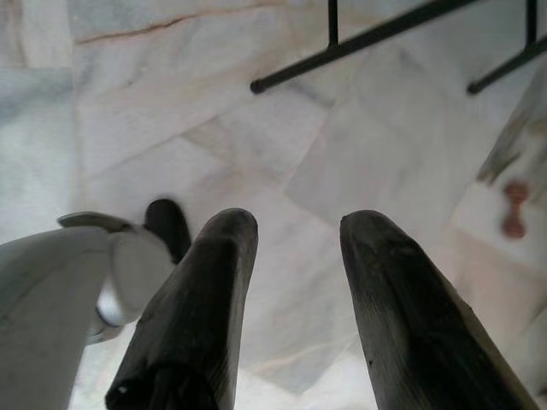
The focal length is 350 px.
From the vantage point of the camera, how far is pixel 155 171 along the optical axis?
62.4cm

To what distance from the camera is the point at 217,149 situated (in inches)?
25.01

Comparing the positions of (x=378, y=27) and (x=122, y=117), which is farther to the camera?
(x=122, y=117)

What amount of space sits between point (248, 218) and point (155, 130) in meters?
0.585

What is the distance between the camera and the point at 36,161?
60.1 centimetres

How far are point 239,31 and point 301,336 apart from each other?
59.1cm

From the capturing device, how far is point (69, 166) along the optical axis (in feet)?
1.991

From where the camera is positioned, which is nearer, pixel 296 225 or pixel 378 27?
pixel 378 27

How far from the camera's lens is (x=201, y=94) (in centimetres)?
62.9

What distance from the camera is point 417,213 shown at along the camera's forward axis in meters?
0.697

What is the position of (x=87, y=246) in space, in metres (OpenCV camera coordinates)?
(-0.119, 0.029, 0.221)

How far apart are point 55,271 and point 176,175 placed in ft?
1.509

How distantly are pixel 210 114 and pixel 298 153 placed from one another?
0.179 meters

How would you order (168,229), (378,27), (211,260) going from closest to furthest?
(211,260)
(378,27)
(168,229)

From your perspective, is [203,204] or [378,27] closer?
[378,27]

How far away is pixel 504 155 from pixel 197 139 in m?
0.636

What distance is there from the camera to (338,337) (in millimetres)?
672

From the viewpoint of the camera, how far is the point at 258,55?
2.101 ft

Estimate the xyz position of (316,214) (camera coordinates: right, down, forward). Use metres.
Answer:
(0.084, 0.027, 0.664)

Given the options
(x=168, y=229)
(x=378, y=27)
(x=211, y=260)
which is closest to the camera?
(x=211, y=260)

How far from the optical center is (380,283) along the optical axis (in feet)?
0.221

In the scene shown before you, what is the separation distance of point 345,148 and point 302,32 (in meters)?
0.234

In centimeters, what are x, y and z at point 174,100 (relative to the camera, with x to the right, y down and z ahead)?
(-17.9, -18.3, 62.5)
